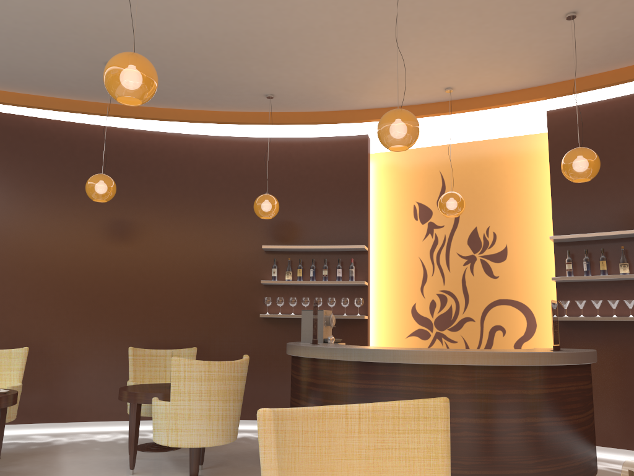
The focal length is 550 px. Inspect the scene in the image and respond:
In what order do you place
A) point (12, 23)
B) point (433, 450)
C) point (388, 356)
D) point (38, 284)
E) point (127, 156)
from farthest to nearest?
point (127, 156) > point (38, 284) > point (12, 23) > point (388, 356) > point (433, 450)

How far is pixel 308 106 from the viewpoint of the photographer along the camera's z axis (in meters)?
6.91

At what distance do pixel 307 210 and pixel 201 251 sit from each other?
1486 millimetres

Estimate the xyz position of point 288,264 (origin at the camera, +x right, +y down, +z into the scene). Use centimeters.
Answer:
(-36, 34, 705)

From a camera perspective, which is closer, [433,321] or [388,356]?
[388,356]

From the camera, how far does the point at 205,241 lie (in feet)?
23.6

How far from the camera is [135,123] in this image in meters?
7.24

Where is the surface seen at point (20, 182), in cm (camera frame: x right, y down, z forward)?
(-363, -68, 670)

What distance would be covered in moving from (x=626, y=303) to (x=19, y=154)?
709 centimetres

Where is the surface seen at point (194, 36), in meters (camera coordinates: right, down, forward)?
(-1.18, -1.94, 5.29)

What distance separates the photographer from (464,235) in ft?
24.1

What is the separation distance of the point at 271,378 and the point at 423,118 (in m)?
3.80

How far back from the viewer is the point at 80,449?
18.3 feet

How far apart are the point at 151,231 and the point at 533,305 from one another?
4.94 m

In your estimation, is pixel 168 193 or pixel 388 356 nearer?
pixel 388 356

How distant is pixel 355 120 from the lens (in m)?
6.97

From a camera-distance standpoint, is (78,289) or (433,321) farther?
(433,321)

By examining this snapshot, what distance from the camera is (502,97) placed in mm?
6414

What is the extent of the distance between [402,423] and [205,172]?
5903 millimetres

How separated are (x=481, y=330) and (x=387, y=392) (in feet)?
10.8

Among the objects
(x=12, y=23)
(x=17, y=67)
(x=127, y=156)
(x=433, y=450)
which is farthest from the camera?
(x=127, y=156)

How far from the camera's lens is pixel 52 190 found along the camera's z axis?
682 cm

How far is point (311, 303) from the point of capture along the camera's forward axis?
7.07 m
